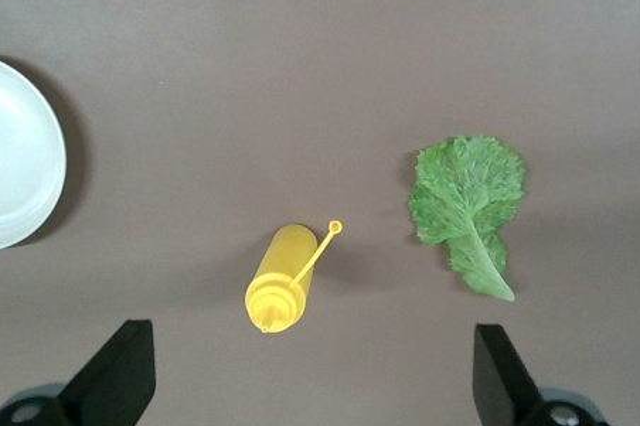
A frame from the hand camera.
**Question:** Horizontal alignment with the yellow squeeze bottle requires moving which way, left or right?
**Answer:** left

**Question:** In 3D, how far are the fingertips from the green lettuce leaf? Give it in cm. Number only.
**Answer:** 39.7

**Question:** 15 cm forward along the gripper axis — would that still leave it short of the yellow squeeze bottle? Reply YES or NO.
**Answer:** YES

